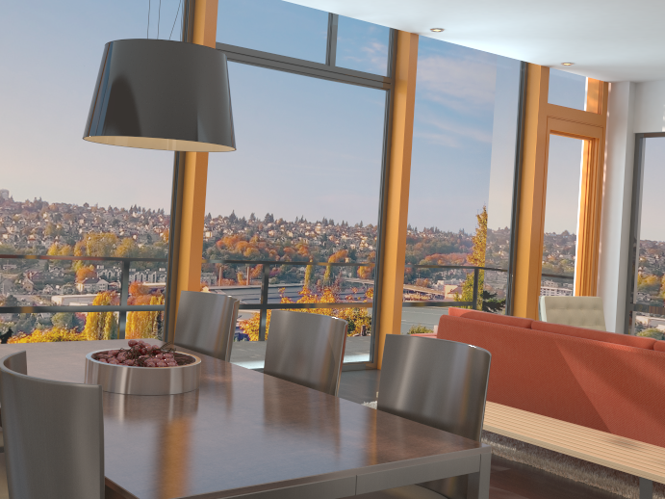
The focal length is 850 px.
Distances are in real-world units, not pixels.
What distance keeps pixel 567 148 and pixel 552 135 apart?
0.30 metres

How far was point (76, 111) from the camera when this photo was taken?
6060 mm

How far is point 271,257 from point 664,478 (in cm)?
408

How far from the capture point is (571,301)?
7.66m

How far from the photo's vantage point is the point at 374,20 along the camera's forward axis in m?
7.50

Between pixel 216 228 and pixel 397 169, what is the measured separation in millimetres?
1980

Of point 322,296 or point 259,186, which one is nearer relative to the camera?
point 259,186

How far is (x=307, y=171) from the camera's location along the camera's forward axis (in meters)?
7.47

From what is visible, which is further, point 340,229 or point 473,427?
point 340,229

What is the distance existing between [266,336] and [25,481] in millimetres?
5365

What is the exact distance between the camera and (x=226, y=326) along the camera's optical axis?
13.4 ft

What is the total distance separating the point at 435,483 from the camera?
296cm

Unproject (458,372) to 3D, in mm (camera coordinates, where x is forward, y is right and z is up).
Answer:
(2987, 430, -419)

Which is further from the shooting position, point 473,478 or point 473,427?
point 473,427

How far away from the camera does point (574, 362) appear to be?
4.85 m

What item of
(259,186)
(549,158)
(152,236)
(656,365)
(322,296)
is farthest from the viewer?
(549,158)

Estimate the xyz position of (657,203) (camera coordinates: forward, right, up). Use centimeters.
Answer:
(978, 362, 52)

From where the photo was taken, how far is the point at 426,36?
801 cm

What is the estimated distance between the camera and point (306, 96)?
292 inches

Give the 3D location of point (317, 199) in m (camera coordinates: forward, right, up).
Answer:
(7.56, -0.14, 0.44)

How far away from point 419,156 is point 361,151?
75 cm

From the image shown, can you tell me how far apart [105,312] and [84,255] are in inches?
18.3

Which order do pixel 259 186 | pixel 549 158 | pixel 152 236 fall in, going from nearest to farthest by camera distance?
pixel 152 236
pixel 259 186
pixel 549 158
